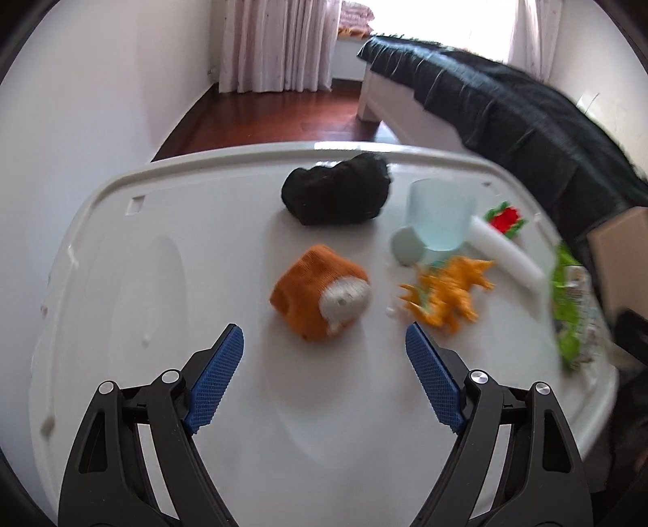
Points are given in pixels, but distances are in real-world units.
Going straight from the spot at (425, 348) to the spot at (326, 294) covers 6.2 cm.
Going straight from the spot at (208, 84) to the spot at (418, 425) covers 193.2 cm.
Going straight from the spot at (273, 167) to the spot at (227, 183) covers 5.3 cm.
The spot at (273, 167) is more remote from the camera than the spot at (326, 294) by 11.5 cm.
